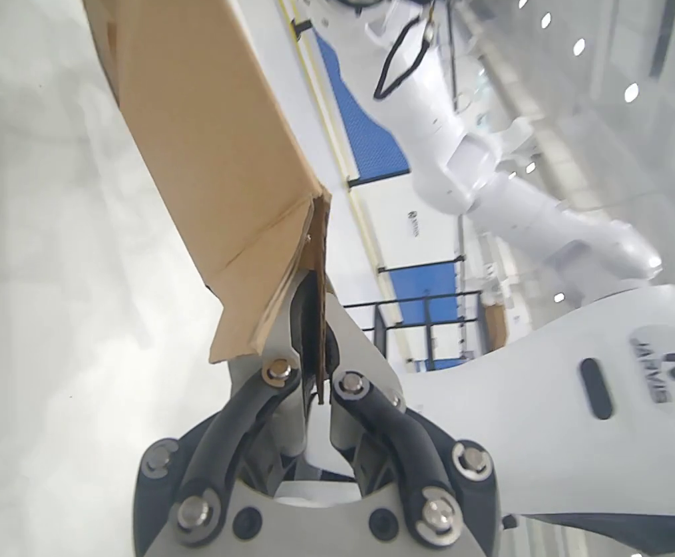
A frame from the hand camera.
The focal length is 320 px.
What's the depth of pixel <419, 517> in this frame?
5.4 centimetres

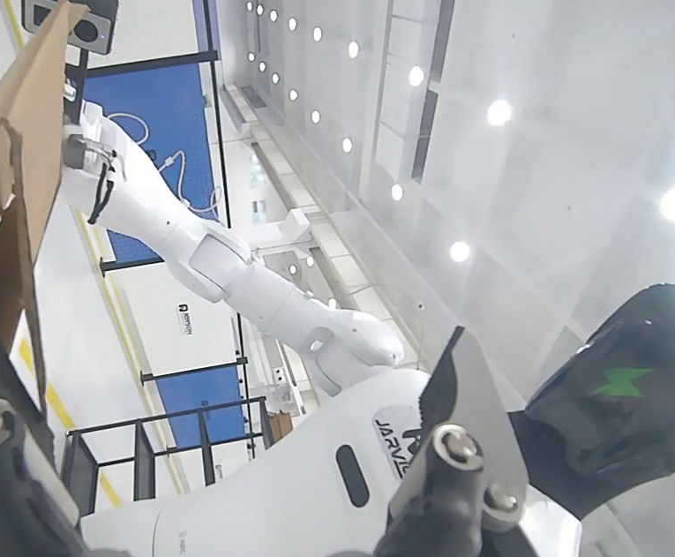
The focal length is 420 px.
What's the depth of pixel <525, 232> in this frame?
438.4 centimetres

